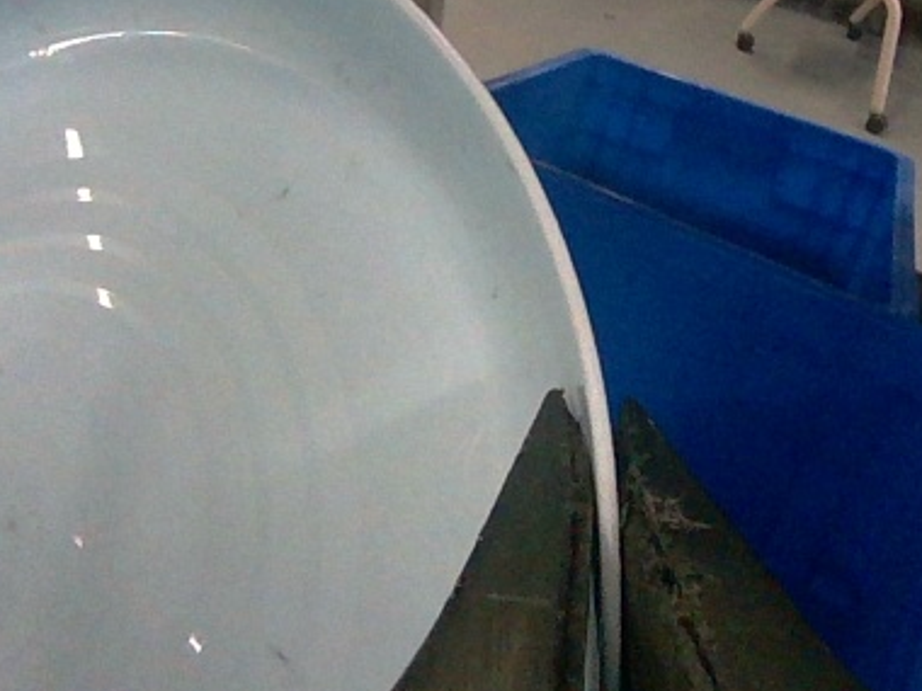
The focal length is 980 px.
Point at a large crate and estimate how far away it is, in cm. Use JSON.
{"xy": [818, 197], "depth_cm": 90.0}
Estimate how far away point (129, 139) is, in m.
0.141
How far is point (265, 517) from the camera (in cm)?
12.0
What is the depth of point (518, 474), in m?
0.084
